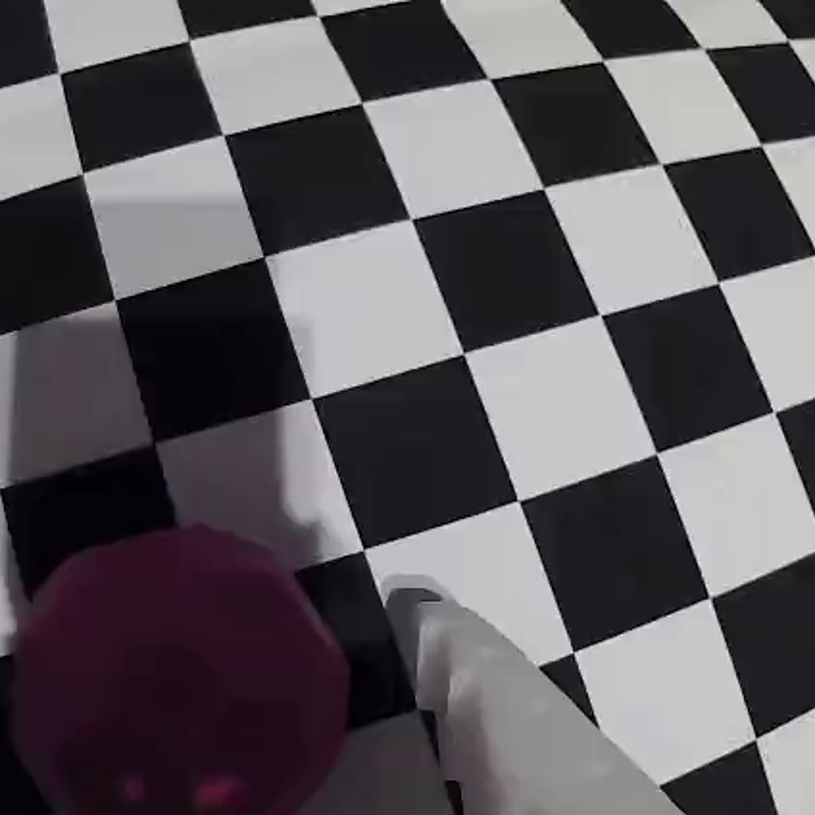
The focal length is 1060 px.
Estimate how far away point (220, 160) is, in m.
0.141
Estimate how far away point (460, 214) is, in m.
0.141
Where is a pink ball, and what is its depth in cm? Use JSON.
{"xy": [181, 692], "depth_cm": 9.0}
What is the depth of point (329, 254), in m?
0.138
